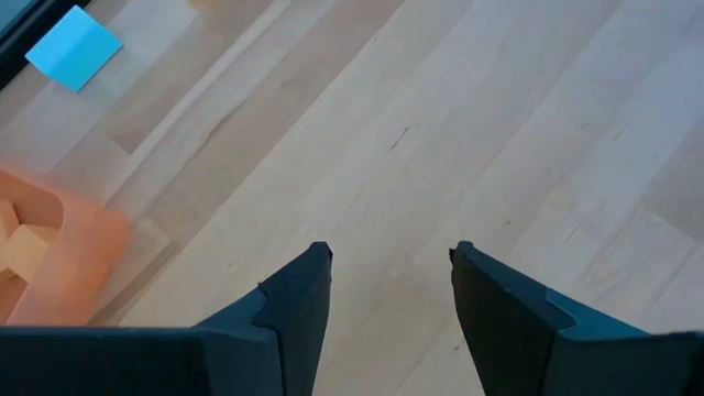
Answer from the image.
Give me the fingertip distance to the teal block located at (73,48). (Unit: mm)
337mm from the fingertips.
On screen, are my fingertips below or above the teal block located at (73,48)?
The fingertips appear below the teal block located at (73,48) in the frame.
